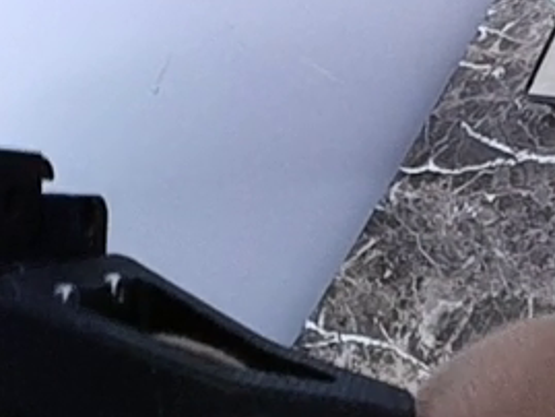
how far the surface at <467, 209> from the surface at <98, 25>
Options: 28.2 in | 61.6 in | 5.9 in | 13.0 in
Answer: 13.0 in
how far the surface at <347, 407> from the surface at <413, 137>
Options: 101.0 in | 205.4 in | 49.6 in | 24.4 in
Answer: 24.4 in
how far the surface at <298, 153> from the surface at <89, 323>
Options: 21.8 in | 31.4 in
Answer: 21.8 in
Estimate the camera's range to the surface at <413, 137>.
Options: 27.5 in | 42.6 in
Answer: 27.5 in
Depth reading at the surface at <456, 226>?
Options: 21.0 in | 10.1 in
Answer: 21.0 in
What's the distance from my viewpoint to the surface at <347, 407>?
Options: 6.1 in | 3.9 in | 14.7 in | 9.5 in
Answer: 3.9 in
